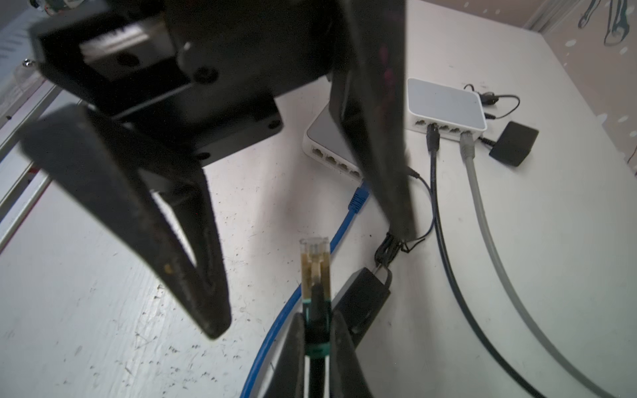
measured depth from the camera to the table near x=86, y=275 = 164 mm
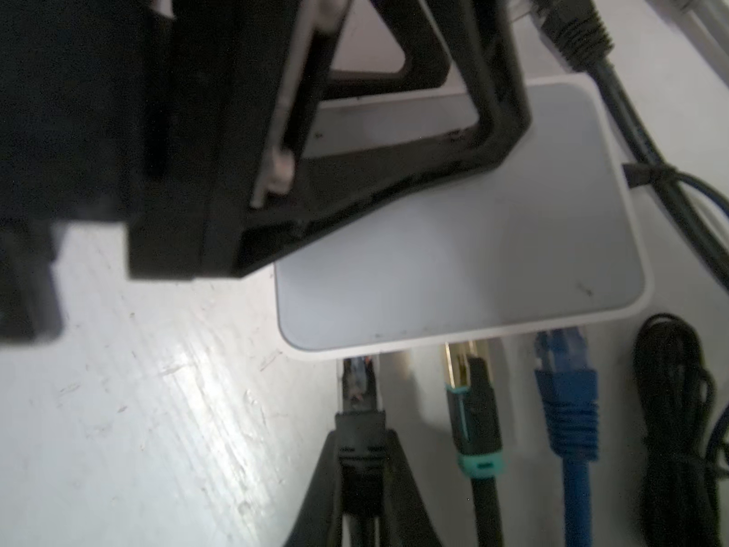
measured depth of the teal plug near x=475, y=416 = 81 mm
